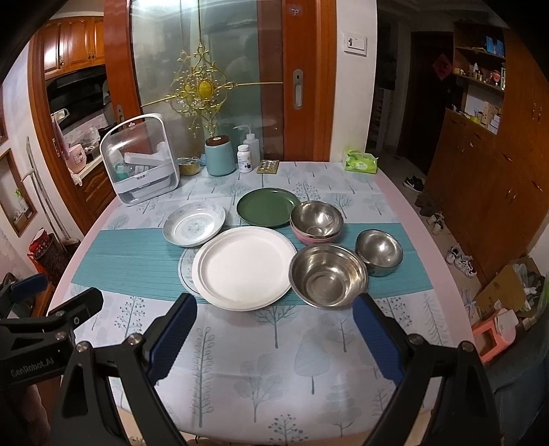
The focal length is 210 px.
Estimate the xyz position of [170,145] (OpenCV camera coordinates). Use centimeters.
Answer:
(-35.6, -30.8, 59.8)

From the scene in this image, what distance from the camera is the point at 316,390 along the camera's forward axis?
267mm

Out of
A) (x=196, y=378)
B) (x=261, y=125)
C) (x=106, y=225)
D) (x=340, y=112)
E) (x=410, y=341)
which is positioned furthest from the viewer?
(x=261, y=125)

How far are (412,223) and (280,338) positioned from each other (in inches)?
20.11

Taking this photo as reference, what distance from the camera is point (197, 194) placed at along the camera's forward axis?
672 millimetres

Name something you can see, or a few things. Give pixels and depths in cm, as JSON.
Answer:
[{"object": "green plate", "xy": [268, 207], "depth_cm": 59.7}, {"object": "green tissue pack", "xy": [360, 161], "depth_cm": 74.5}, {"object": "patterned shallow dish", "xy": [194, 224], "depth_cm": 55.8}, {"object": "large steel bowl", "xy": [328, 275], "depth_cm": 42.3}, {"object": "patterned plate", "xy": [187, 269], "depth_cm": 45.0}, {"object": "pink bowl", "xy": [316, 220], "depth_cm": 50.0}]

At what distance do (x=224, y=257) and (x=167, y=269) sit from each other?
0.475ft

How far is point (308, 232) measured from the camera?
486mm

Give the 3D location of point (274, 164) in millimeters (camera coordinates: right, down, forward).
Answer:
(-3, -283, 794)

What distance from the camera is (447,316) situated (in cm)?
32.4

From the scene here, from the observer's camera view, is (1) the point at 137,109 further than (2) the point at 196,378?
Yes

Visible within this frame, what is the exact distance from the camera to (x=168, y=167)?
62.9cm

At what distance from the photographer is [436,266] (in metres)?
0.425

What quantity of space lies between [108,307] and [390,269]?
0.640 metres

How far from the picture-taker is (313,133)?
0.756 metres

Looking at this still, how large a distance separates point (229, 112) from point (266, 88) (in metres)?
0.174

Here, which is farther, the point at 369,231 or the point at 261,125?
the point at 261,125

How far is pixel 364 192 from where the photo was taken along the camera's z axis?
0.655 m
